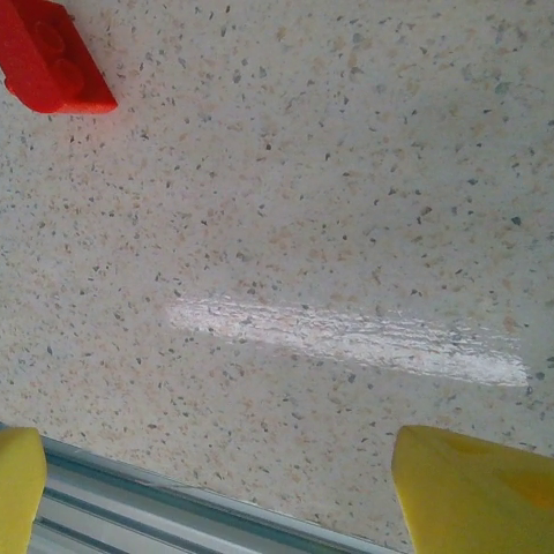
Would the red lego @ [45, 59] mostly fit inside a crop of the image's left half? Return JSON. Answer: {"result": "yes"}
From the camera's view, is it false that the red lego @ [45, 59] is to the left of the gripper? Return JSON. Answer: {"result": "no"}
